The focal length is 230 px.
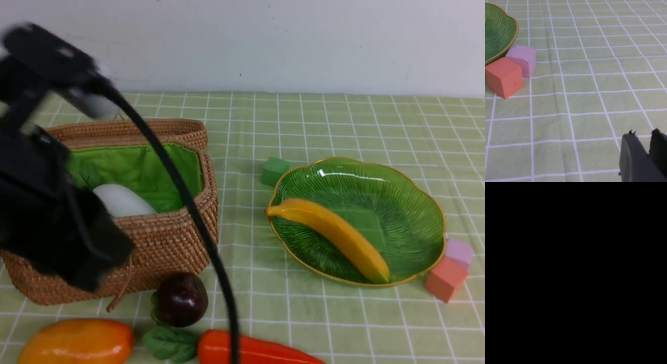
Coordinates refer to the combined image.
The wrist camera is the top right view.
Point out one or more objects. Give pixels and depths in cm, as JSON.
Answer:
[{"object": "plate", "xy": [488, 30], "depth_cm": 43.7}]

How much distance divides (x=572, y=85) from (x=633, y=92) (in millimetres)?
92

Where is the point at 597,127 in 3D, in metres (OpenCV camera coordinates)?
(0.028, 0.047, 0.300)

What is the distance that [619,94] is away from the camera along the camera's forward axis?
35.4 cm

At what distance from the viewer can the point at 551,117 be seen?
0.30m

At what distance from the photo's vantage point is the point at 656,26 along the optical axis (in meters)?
0.54

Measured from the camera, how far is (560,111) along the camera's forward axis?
314 mm

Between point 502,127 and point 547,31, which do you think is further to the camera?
point 547,31

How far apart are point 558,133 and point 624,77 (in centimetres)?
16.0

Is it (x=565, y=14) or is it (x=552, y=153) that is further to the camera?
(x=565, y=14)

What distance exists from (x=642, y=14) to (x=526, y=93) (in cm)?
38.8

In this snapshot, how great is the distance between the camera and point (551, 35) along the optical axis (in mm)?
476

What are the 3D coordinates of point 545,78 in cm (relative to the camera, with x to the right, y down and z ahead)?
(-4.8, -2.0, 36.5)

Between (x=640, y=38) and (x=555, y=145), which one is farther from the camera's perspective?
(x=640, y=38)

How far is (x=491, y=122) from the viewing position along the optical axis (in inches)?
11.33

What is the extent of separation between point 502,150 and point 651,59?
1.016 ft

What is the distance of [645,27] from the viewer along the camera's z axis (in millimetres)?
533

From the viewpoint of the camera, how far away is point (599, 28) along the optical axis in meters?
0.52
